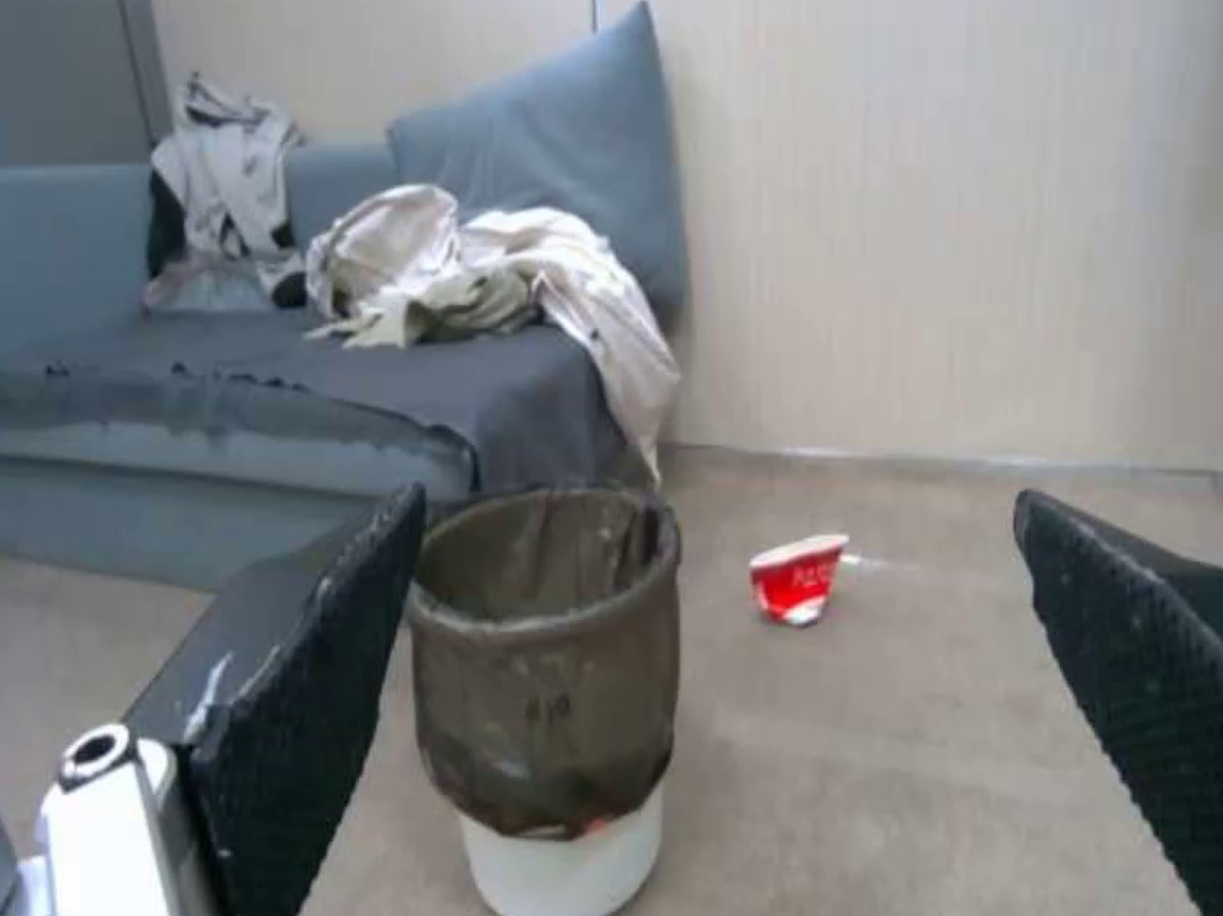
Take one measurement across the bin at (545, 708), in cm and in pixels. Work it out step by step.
Actual span ≈ 21.9 cm
Endpoints: (416, 707), (673, 710)
Span in the image = √((673 - 416)² + (710 - 707)²) = 257 px
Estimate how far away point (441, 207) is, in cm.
139.7
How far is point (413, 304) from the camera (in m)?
1.209
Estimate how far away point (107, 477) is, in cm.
124.3
